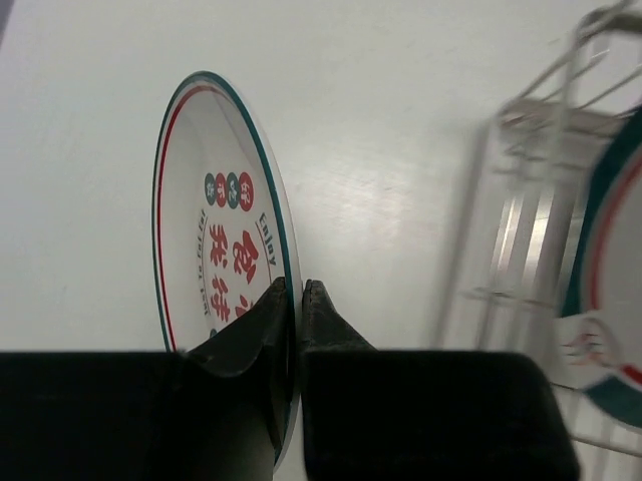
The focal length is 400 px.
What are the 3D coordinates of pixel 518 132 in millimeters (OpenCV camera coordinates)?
(181, -99, 345)

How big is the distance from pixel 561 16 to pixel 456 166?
0.552ft

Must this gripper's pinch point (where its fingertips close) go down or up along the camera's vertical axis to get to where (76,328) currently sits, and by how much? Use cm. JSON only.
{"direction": "down", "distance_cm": 6.1}

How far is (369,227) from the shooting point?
0.35 meters

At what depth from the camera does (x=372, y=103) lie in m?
0.36

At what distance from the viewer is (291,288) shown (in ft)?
0.42

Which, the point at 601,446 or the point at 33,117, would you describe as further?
the point at 33,117

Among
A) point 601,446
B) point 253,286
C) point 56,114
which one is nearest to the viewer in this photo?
point 253,286

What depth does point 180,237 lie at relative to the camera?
0.733 feet

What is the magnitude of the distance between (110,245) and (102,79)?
160 mm

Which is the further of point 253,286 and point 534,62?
point 534,62

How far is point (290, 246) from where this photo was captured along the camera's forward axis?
0.423 feet

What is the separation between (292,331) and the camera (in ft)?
0.43

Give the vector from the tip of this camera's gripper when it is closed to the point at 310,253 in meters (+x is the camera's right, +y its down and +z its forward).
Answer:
(0.003, -0.009, 0.205)

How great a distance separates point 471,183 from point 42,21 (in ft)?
1.45

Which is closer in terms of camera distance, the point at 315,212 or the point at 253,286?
the point at 253,286

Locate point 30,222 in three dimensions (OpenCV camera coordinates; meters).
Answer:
(-0.270, -0.021, 0.372)

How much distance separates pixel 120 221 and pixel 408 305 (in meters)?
0.28

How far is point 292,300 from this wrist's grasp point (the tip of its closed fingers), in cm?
2.0

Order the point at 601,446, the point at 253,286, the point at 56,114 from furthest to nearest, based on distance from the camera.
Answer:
the point at 56,114 > the point at 601,446 > the point at 253,286

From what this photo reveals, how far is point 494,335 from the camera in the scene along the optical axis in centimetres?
33.4

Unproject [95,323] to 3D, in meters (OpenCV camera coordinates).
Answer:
(-0.202, 0.073, 0.362)

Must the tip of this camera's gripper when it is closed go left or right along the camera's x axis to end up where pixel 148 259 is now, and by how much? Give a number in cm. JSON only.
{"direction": "left", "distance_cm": 14.7}

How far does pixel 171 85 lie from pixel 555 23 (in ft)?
1.18

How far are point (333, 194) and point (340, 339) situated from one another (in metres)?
0.28

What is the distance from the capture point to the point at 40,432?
30 mm

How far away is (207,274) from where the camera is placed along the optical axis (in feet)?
0.70
